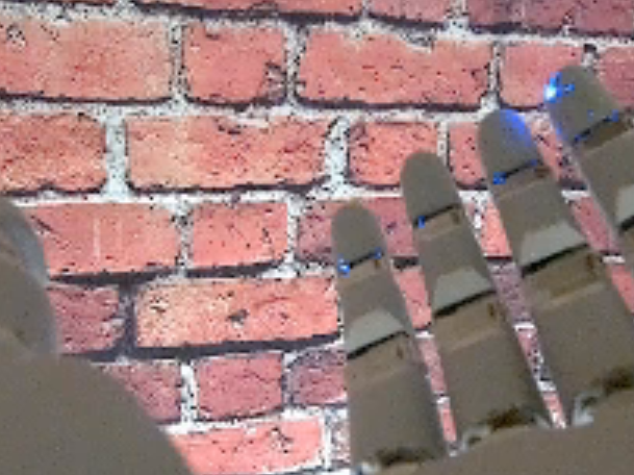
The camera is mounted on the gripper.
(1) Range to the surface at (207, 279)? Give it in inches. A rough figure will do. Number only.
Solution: 25
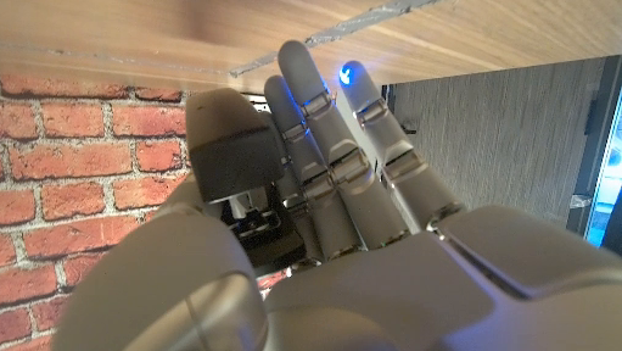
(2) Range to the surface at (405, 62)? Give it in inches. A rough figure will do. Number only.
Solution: 11
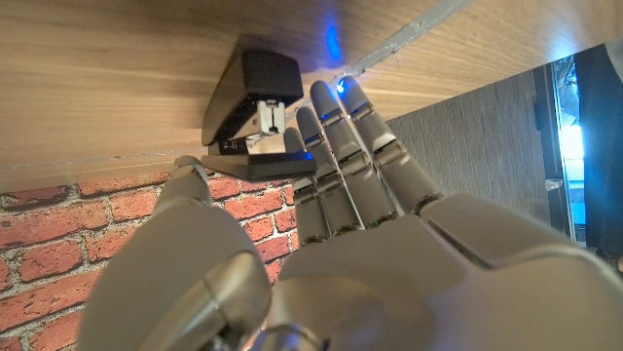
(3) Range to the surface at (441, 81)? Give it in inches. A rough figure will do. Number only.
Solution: 8
